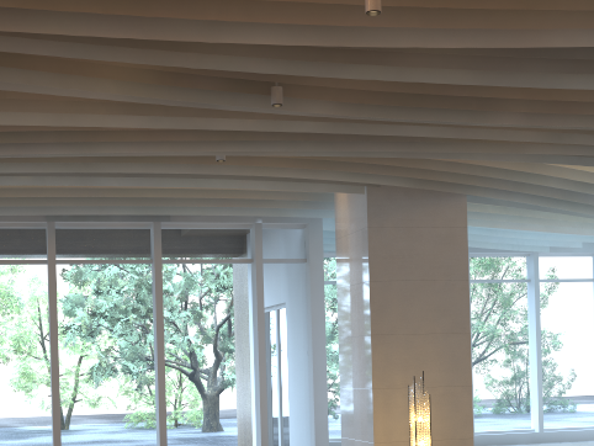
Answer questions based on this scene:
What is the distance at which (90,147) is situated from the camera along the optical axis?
32.6ft

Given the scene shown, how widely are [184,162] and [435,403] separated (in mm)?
4204

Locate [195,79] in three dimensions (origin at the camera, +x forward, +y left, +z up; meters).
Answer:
(8.14, 0.74, 1.03)

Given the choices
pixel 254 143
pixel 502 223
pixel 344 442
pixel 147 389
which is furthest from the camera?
pixel 502 223

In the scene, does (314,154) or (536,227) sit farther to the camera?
(536,227)

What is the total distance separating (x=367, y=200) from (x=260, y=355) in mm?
3089

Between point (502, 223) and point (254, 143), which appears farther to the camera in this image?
point (502, 223)

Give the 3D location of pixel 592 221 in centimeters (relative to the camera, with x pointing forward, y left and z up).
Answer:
(1748, -466, 1)

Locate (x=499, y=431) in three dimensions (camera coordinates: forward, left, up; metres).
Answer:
(19.76, -3.72, -3.81)

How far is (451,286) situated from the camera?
12.9 m

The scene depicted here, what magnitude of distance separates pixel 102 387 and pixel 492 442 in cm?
826

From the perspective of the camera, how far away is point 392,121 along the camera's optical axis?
9.56 meters

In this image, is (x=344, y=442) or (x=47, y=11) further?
(x=344, y=442)

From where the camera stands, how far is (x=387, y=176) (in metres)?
12.2

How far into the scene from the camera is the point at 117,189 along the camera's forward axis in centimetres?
1347

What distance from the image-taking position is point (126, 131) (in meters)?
9.88

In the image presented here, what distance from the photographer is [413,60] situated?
7779mm

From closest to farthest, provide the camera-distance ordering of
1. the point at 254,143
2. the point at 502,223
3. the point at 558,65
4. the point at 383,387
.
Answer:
the point at 558,65
the point at 254,143
the point at 383,387
the point at 502,223

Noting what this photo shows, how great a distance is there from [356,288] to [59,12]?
7.18m

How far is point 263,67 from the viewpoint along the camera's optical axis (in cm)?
749

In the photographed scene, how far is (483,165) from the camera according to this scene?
12.8m

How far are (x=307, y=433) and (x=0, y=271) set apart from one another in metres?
4.66

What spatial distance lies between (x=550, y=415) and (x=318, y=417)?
23.0 ft
